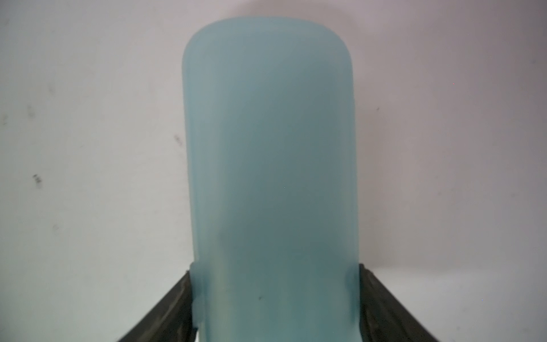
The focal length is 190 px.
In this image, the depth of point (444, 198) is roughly 99 millimeters.
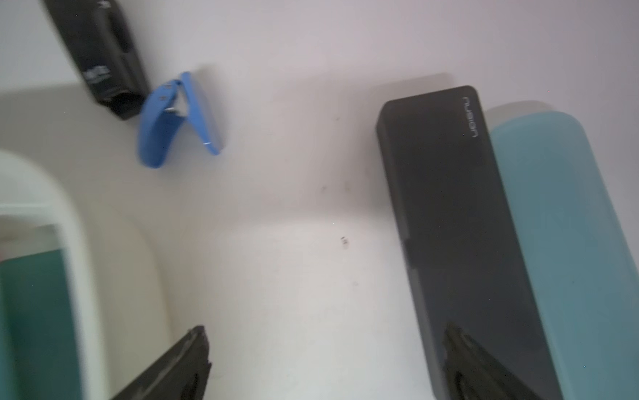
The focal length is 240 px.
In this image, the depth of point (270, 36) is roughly 210 millimeters.
